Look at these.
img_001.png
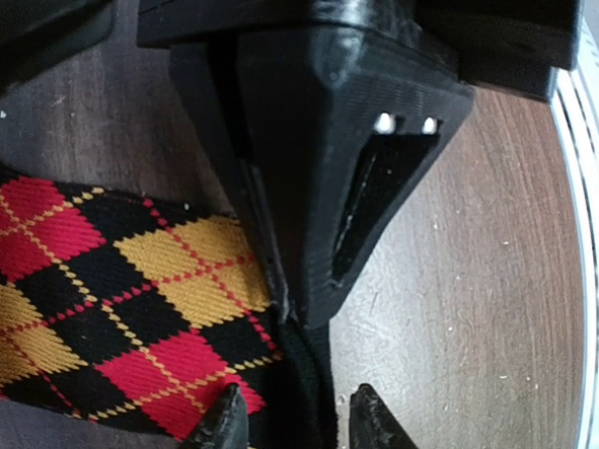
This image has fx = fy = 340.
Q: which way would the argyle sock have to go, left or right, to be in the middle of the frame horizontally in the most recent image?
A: Right
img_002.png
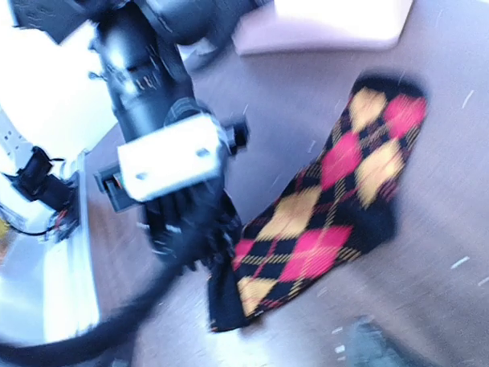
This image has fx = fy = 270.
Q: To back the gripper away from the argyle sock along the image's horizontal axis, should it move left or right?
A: Left
